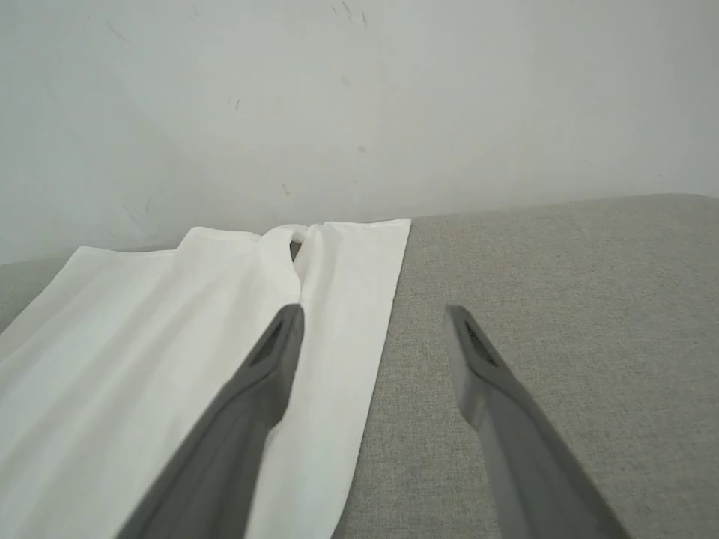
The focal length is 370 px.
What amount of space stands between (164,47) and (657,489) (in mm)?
618

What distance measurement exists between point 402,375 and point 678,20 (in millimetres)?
526

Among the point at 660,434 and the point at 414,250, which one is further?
the point at 414,250

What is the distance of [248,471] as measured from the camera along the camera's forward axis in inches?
2.78

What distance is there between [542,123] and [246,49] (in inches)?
15.51

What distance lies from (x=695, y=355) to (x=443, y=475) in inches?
7.17

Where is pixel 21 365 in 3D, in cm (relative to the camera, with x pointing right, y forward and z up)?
(-27.6, 30.3, -7.9)

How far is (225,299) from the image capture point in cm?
33.1

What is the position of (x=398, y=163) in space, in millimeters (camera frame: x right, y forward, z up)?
(56, 527, 152)

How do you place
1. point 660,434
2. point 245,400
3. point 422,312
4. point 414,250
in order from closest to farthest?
point 245,400 → point 660,434 → point 422,312 → point 414,250

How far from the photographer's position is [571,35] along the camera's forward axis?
16.48 inches

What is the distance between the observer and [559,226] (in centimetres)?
36.6

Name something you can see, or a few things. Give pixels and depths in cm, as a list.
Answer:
- garment (123,337): 31.1 cm

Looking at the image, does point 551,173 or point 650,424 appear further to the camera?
point 551,173

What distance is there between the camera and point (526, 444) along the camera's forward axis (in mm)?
65

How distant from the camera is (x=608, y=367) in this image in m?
0.224

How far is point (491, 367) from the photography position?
3.24 inches

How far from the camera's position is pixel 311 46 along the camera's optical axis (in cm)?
44.7
